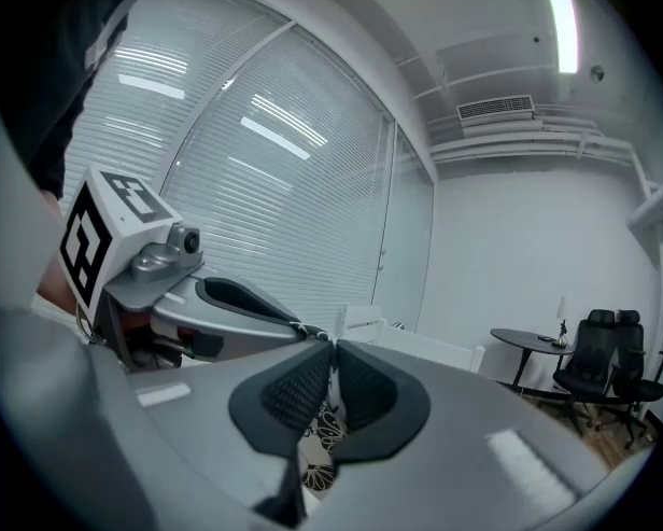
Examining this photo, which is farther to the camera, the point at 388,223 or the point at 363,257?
the point at 388,223

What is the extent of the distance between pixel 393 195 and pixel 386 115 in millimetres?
747

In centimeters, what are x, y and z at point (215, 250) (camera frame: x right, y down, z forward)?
(-37.9, -4.6, 46.7)

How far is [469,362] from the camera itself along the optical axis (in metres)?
0.347

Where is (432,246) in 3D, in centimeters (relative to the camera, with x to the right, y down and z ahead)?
(135.4, -25.3, 195.7)

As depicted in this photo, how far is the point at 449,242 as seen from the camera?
1.797 metres

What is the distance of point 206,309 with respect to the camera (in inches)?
3.56

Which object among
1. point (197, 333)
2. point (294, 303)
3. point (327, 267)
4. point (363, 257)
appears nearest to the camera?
point (197, 333)

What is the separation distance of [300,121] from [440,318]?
226.9cm

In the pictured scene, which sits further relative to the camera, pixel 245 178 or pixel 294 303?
pixel 294 303

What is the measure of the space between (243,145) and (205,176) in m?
0.181

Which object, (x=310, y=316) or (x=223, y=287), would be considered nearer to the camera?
(x=223, y=287)

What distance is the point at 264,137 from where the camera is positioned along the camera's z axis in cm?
50.4

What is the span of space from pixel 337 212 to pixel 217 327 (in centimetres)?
77.0

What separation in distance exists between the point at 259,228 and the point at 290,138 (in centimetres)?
41.6

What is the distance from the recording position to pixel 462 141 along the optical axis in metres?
1.330

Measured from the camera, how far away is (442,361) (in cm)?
40.5

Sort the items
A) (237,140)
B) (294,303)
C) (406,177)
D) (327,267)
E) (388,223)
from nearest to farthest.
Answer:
1. (237,140)
2. (294,303)
3. (327,267)
4. (388,223)
5. (406,177)

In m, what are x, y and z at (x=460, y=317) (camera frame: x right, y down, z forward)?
(1.491, 0.619, 1.548)

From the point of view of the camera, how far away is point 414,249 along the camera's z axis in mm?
1470

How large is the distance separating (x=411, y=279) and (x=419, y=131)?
5.728 feet

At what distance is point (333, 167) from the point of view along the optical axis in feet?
2.415

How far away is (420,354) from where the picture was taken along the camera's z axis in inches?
18.11
